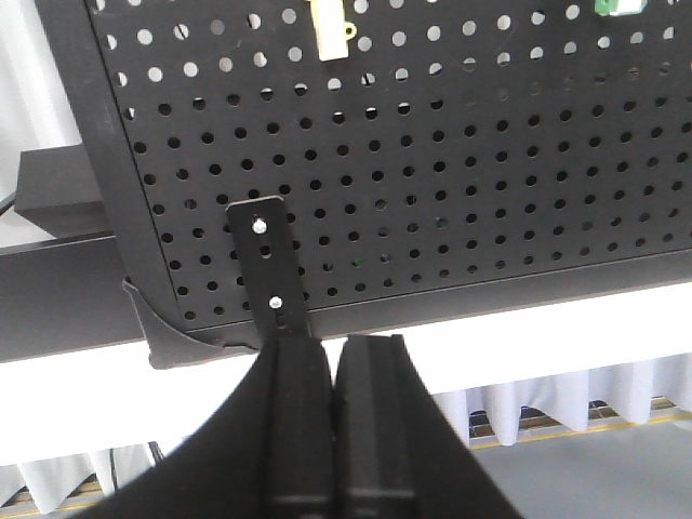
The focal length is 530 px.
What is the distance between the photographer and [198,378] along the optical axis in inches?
12.02

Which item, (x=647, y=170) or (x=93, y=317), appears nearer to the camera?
(x=647, y=170)

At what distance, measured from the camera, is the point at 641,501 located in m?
1.097

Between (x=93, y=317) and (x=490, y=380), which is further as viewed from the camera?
(x=93, y=317)

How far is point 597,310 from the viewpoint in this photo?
1.025 ft

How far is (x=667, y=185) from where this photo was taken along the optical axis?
28.7 cm

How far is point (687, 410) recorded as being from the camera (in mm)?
1260

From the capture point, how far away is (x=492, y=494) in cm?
6.9

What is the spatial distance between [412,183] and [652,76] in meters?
0.126

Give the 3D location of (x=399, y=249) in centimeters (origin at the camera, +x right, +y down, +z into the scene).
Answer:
(3.6, 0.6, 28.9)

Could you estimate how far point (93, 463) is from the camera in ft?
3.950

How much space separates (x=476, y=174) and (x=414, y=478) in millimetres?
223

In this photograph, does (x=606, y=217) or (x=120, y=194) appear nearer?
(x=120, y=194)

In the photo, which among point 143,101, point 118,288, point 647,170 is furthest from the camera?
point 118,288

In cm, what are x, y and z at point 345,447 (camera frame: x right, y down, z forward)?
(0.2, 3.1, 7.8)

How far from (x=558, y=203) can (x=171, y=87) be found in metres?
0.206

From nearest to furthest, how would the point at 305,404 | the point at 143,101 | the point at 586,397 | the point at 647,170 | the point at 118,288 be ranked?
the point at 305,404, the point at 143,101, the point at 647,170, the point at 118,288, the point at 586,397

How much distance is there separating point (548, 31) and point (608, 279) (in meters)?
0.147

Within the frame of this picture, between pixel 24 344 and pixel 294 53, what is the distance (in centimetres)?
24.4

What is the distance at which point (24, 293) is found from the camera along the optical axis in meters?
0.315

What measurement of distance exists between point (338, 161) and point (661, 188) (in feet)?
0.571

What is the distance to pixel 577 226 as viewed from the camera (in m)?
0.293

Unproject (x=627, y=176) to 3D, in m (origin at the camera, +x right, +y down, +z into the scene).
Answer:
(0.155, -0.032, 0.283)
